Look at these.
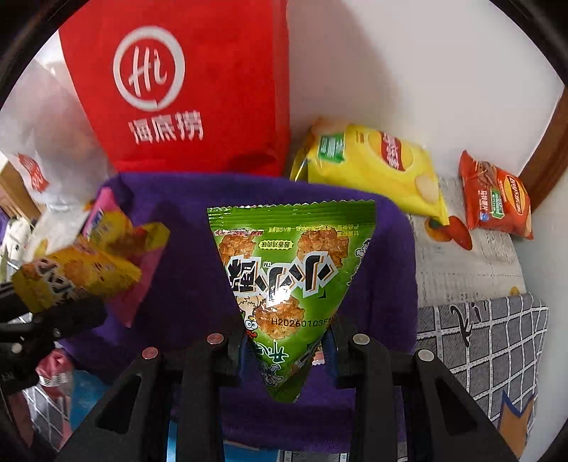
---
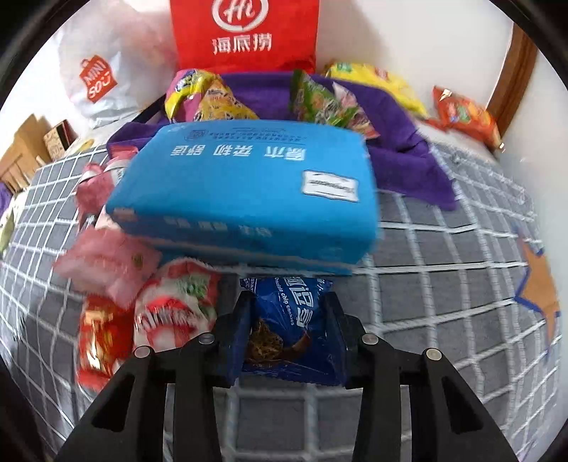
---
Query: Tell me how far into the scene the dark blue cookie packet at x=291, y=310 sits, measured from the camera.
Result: 103 millimetres
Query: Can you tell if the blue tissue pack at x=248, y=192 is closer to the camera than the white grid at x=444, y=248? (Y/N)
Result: Y
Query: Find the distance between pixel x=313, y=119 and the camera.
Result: 192 millimetres
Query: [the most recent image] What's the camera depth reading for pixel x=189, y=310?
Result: 107 millimetres
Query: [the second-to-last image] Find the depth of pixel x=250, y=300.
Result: 81 millimetres
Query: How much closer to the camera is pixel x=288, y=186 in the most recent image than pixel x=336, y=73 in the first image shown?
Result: 99 millimetres
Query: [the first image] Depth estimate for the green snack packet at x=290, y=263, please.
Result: 78 millimetres
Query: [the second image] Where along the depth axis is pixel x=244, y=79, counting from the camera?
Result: 267 millimetres
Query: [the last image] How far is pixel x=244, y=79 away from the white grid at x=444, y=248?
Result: 347 millimetres
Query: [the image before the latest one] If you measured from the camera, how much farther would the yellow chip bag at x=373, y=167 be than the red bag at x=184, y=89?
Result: 74 millimetres
